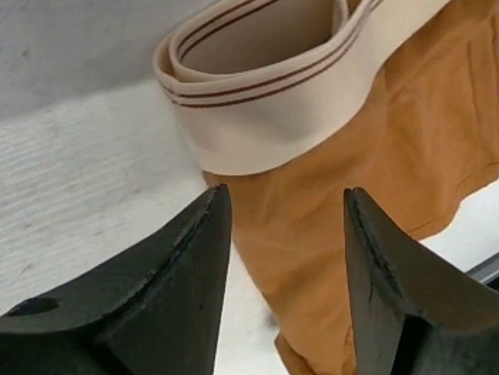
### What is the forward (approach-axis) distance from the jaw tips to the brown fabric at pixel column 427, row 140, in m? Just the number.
0.085

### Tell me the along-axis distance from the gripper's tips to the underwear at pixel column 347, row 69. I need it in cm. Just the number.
4.0

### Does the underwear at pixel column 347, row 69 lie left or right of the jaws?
right

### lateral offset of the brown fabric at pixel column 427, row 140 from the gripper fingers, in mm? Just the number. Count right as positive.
60

